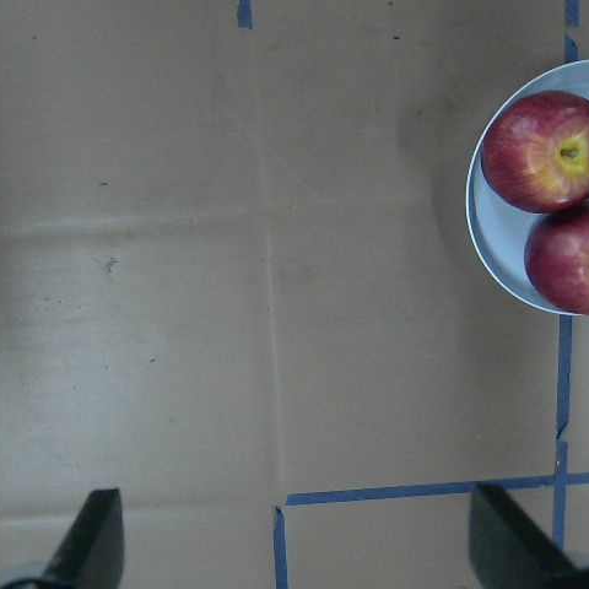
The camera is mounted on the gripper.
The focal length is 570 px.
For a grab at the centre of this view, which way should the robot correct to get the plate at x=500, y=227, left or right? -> right
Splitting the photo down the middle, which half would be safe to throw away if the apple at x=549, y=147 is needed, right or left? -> left
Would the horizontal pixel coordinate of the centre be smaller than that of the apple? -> yes
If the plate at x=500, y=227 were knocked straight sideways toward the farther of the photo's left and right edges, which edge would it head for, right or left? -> left
